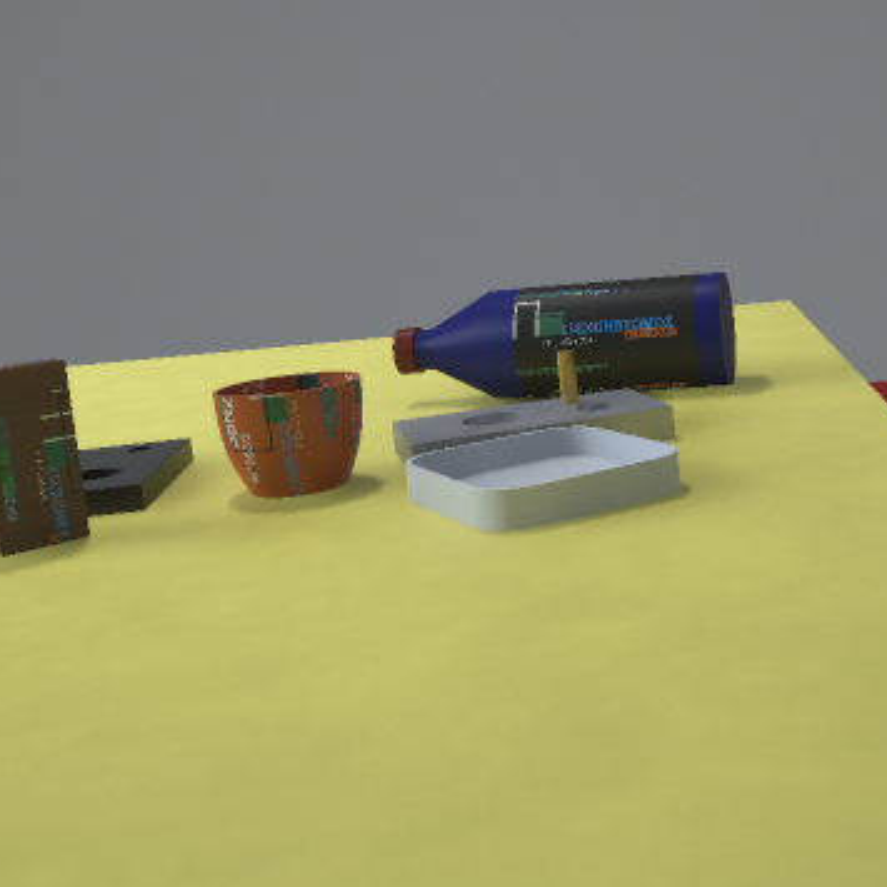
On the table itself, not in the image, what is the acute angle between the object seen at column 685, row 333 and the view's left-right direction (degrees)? 19°.
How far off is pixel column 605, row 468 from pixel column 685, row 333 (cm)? 25.9 centimeters.
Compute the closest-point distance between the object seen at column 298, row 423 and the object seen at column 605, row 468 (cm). 4.1 centimeters.
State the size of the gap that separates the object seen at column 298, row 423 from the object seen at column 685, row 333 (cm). 16.0 centimeters.
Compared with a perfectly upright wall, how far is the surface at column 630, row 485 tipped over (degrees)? 0°.
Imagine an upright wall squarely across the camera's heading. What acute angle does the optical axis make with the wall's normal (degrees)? 11°.
